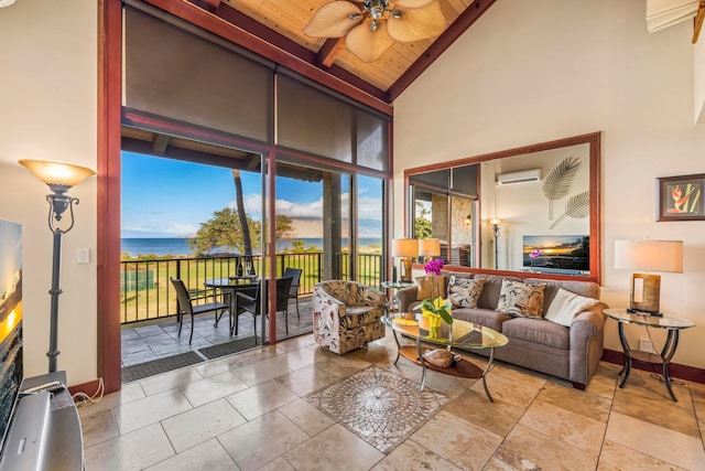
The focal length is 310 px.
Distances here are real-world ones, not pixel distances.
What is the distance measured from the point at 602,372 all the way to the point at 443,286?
1.87m

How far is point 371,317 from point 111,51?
3596 mm

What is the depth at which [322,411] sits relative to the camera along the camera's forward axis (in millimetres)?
2344

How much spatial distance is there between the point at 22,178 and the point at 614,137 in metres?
5.43

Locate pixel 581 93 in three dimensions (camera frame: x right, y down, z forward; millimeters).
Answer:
(2633, -1637, 3539)

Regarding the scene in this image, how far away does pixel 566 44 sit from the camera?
3652mm

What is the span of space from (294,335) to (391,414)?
212cm

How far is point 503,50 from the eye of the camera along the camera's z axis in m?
4.15

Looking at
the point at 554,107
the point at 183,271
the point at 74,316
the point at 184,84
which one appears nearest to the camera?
the point at 74,316

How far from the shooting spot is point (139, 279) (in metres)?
5.16

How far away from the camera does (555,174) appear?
3.70 metres

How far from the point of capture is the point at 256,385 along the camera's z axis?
2.76m

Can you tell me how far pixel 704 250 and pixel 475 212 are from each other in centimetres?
222

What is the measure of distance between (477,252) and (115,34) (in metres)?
4.65

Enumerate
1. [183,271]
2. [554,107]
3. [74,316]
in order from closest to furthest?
[74,316] → [554,107] → [183,271]

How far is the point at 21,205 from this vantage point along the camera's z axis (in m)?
2.28

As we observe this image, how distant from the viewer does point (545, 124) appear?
3.79m

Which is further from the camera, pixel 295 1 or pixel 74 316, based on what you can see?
pixel 295 1

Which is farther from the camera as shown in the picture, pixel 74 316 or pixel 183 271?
pixel 183 271

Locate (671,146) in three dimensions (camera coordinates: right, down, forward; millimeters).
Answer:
(3122, -874, 3008)

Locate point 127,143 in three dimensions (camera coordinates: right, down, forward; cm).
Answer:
(-381, -155, 519)

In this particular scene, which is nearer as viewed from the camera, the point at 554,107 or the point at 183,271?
the point at 554,107

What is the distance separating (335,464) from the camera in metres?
1.81
